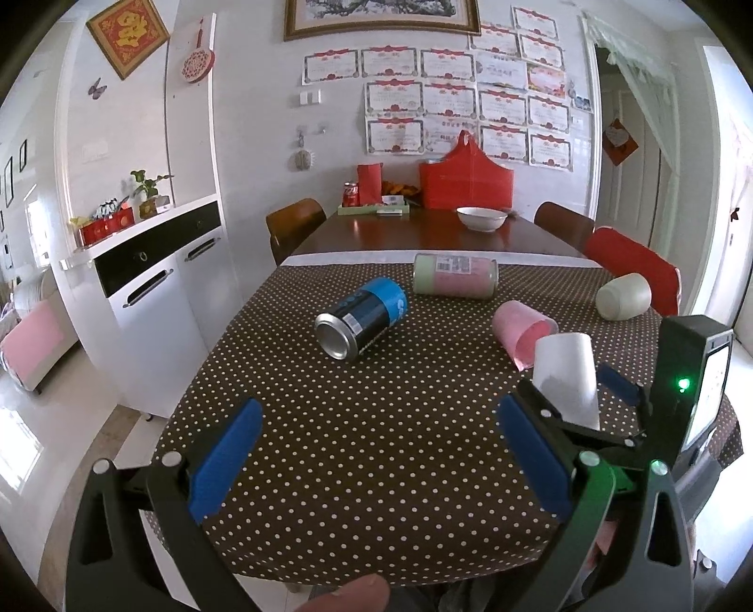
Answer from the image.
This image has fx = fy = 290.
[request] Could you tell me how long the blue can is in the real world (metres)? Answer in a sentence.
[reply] I make the blue can about 0.13 meters.
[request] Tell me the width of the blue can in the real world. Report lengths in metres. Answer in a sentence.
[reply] My estimate is 0.06 meters.
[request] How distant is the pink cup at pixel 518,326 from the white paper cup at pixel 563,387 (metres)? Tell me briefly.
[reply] roughly 0.13 meters
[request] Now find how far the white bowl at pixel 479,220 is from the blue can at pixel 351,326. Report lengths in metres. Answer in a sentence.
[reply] They're about 0.70 meters apart.
